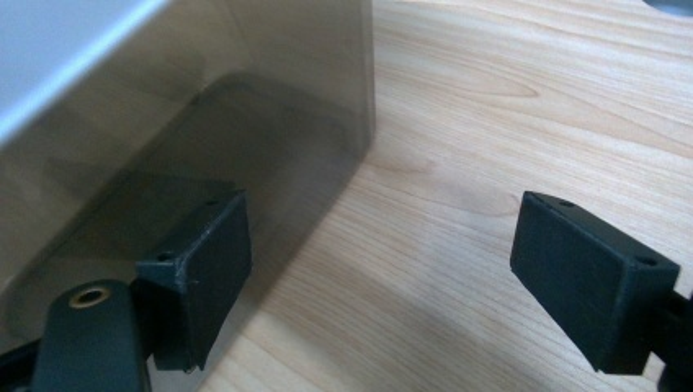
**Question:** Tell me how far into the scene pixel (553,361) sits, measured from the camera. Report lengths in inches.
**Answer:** Around 4.7 in.

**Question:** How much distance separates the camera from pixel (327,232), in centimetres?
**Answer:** About 16.0 cm.

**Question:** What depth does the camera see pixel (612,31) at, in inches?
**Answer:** Depth: 7.3 in.

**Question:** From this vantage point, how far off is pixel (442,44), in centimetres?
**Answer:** The camera is 20.6 cm from pixel (442,44).

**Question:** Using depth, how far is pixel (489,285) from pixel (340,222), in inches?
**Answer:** Roughly 2.6 in.

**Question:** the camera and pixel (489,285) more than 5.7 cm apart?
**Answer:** Yes

